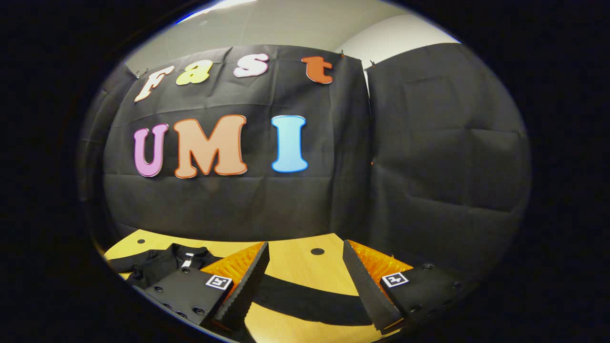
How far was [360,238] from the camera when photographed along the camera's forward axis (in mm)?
882

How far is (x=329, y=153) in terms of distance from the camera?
2.424 feet

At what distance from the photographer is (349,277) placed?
383mm

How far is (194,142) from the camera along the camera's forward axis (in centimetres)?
56.8

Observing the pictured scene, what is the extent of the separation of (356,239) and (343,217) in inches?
8.64

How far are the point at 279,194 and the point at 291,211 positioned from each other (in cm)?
10.8

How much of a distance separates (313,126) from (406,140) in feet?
1.599

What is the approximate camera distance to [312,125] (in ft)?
2.375

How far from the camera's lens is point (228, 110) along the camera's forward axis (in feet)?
1.972

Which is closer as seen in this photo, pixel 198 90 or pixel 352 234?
pixel 198 90

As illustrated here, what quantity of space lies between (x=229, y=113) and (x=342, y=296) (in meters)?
0.887

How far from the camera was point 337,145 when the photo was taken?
0.751m

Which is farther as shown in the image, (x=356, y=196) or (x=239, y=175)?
(x=356, y=196)

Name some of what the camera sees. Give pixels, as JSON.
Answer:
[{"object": "garment", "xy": [162, 262]}]

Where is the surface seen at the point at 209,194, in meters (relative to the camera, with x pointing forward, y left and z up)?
(0.618, 0.409, -0.039)

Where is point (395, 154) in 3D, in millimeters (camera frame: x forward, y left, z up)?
(716, -504, 193)

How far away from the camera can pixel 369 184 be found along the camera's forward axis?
86.9 cm

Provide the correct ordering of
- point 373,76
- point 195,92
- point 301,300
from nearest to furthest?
point 301,300 → point 195,92 → point 373,76
